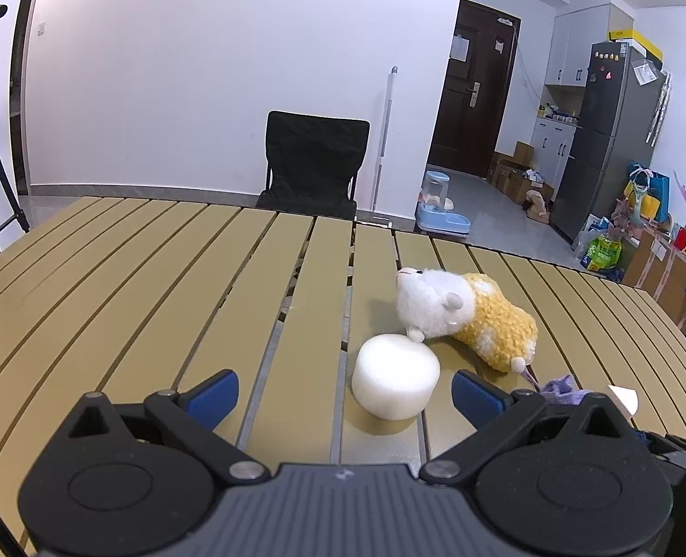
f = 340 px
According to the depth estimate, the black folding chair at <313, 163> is 3.8 feet from the camera.
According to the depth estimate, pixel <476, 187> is 10.9 feet from the camera.
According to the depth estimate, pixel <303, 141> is 3.7 feet from the camera.
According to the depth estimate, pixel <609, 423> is 0.2 feet from the camera.
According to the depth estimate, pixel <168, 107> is 4.8 feet from the camera.
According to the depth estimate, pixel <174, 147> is 5.2 feet from the camera.
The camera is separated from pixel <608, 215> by 6.6 feet.
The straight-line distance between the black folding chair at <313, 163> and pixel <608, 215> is 7.8 feet.
